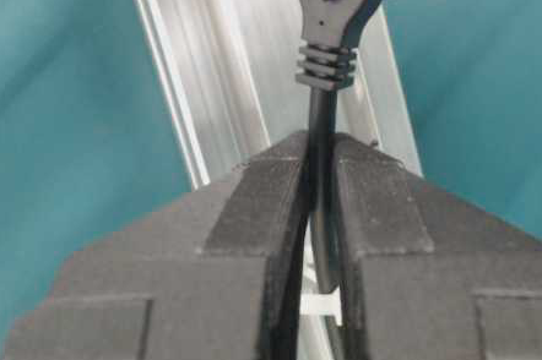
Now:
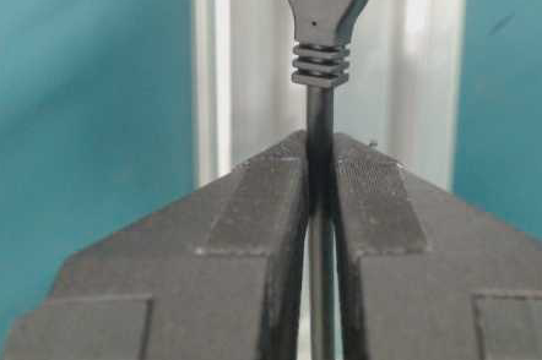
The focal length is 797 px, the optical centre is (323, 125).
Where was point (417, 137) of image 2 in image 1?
hidden
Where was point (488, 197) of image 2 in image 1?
[454, 84]
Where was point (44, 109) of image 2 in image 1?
[16, 79]
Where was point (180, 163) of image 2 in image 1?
[150, 105]
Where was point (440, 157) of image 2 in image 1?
[379, 39]
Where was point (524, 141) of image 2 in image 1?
[472, 24]
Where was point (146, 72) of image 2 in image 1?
[97, 28]
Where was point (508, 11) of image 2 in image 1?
out of view
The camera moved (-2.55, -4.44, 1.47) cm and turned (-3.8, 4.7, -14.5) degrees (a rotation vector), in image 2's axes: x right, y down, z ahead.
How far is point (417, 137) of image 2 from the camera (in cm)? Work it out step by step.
Match in image 1: hidden, so can't triangulate
Depth: about 20.4 cm
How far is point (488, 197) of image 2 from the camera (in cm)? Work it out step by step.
Match in image 1: (454, 84)
Lens distortion: small
With the camera's turn undone = (454, 84) rotated by (3.8, -4.7, 14.5) degrees = (401, 58)
Shift in y = 58 - 197 = -139 px
Pixels from centre = 58 - 125 = -67 px
Depth = (focal length * move down - pixels from centre * move ahead) / shift = (797 * (-4.44) - (-67) * 1.47) / (-139) = (-3538.68 - (-98.49)) / (-139) = -3440.19 / (-139) = 24.7 cm
